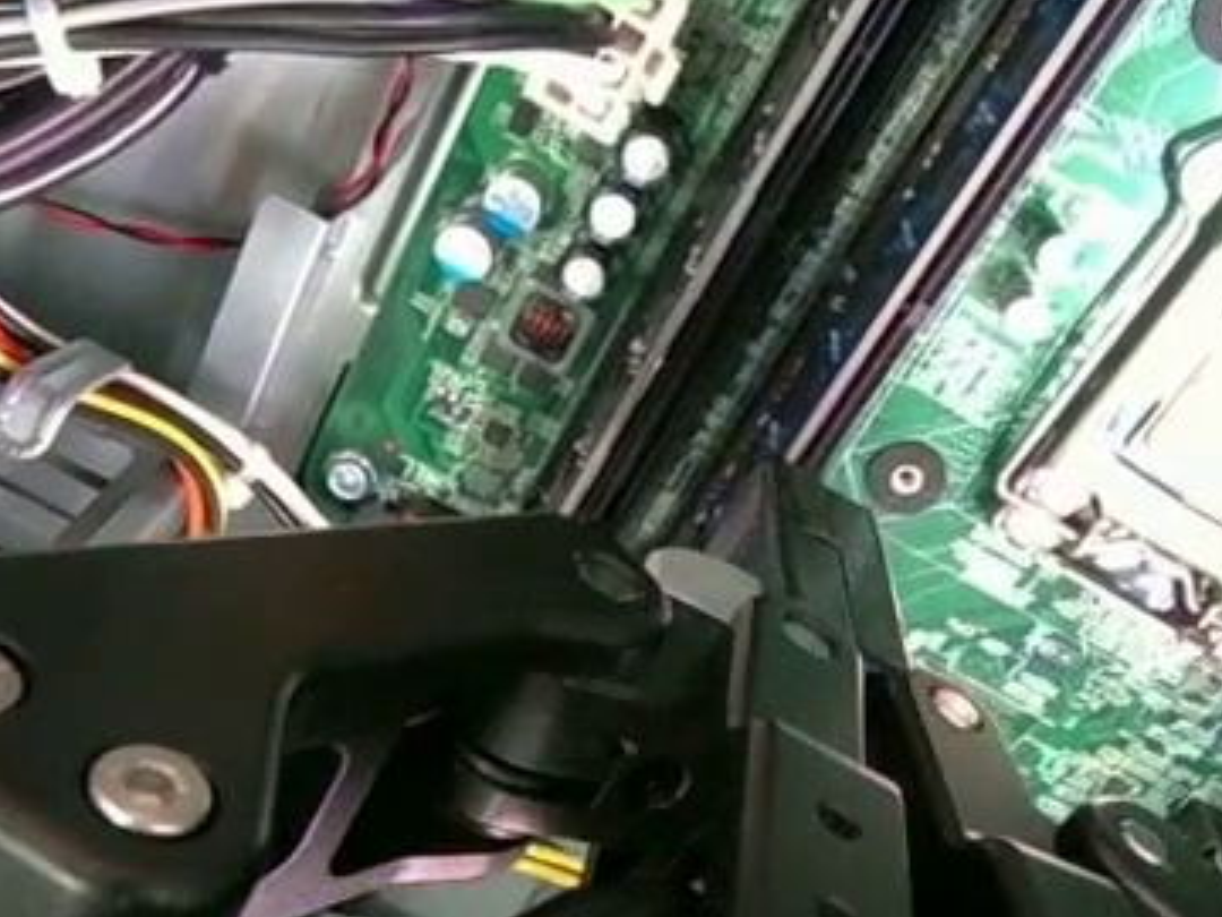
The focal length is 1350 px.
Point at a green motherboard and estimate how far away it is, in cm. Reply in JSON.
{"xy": [575, 188], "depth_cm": 17.8}
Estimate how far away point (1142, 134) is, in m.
0.175
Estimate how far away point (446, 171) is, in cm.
18.2
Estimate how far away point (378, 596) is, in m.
0.097
